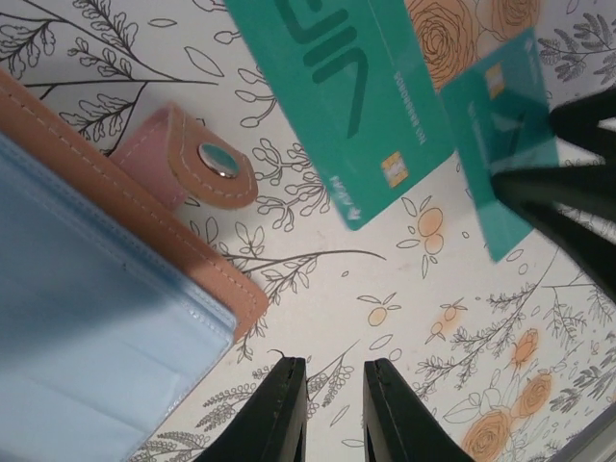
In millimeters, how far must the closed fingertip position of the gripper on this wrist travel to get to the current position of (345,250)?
60

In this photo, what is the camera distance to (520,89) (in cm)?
16.5

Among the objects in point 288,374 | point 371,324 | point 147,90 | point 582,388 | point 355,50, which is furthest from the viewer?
point 582,388

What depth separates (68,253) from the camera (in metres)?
0.10

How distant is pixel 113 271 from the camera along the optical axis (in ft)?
0.35

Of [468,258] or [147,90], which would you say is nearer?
[147,90]

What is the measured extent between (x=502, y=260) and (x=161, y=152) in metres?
0.15

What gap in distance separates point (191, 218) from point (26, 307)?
44 mm

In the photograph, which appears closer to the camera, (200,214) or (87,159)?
(87,159)

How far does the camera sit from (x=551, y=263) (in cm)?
20.5

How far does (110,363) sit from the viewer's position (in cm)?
11.2

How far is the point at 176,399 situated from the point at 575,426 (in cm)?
27.0

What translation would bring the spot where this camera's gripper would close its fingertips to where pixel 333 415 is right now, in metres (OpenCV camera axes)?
(0.004, 0.040, 0.071)

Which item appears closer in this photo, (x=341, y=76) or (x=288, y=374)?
(x=288, y=374)

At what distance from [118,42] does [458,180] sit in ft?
0.41

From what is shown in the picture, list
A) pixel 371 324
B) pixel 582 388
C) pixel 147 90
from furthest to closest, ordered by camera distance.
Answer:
pixel 582 388 → pixel 371 324 → pixel 147 90

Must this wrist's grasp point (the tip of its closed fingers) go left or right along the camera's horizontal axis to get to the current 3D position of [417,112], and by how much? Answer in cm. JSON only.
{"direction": "right", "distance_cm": 3.2}

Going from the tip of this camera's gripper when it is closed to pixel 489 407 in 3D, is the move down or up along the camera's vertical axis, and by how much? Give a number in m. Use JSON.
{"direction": "down", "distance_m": 0.059}

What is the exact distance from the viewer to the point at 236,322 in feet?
0.43

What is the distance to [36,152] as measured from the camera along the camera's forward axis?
9.5 cm

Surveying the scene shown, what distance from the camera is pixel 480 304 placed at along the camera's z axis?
18.9 cm

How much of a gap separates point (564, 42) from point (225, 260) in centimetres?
16.5

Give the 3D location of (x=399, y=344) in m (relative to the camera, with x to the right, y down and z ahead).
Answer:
(0.039, 0.047, 0.172)

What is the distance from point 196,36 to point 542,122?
0.482ft

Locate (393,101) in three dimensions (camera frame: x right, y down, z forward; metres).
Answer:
(0.029, -0.044, 0.140)

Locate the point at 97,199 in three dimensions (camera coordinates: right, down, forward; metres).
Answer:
(-0.051, -0.008, 0.103)

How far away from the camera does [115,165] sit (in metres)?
0.11
